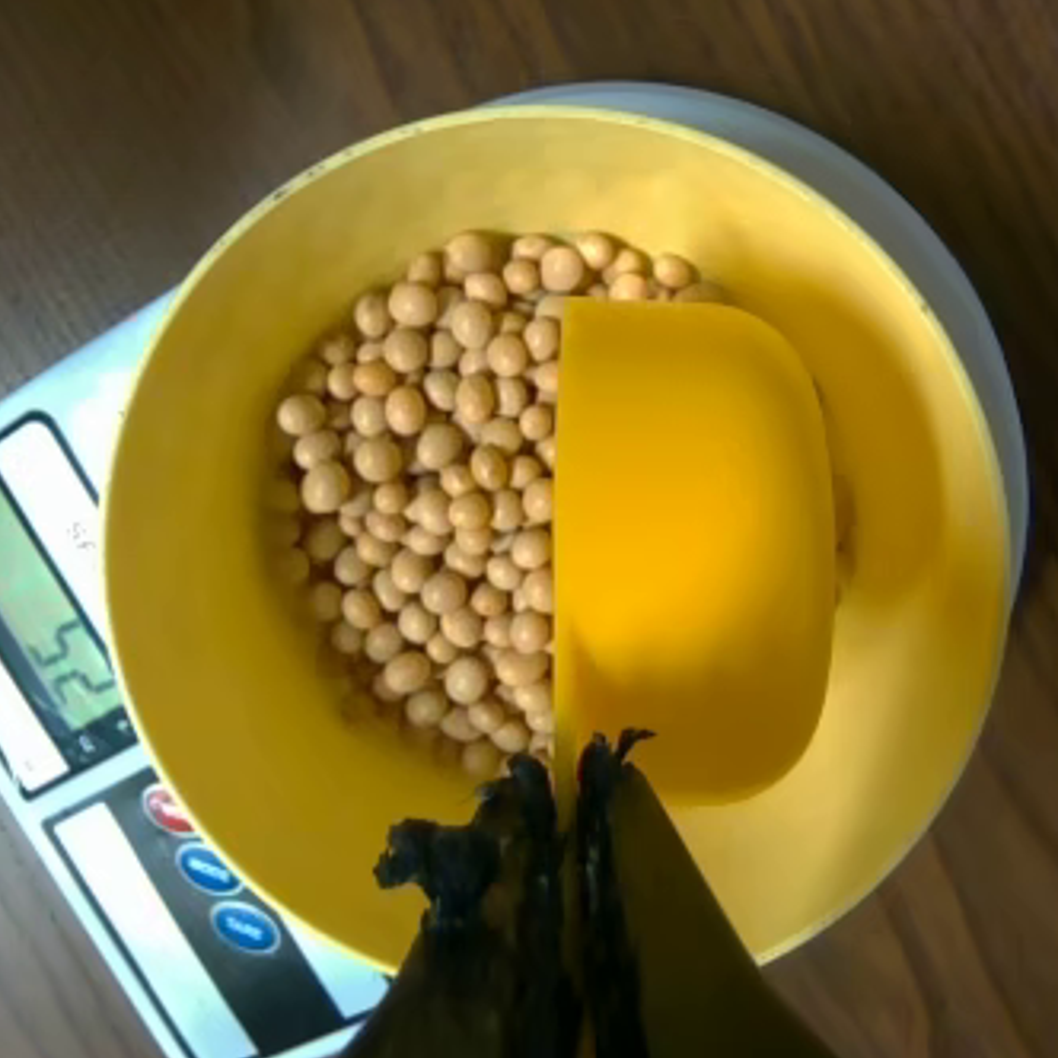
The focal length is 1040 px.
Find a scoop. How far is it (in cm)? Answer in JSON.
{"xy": [689, 482], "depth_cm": 11.9}
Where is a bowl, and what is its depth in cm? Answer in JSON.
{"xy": [294, 779], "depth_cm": 15.8}
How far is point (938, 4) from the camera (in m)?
0.197
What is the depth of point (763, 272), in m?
0.148
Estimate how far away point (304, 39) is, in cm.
20.9
